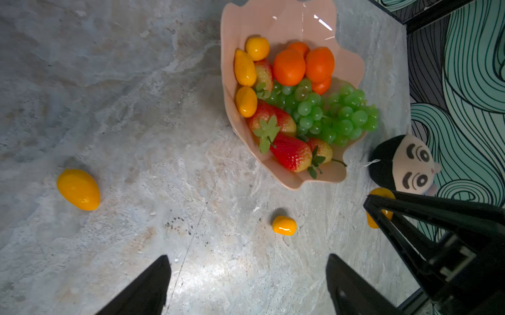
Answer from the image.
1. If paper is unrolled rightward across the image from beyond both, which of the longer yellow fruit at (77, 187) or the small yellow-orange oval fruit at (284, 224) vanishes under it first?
The longer yellow fruit
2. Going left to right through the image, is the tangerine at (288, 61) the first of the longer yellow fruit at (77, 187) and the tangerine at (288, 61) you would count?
No
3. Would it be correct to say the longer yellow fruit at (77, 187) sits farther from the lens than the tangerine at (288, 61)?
No
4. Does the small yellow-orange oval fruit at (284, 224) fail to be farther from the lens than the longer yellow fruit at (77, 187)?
No
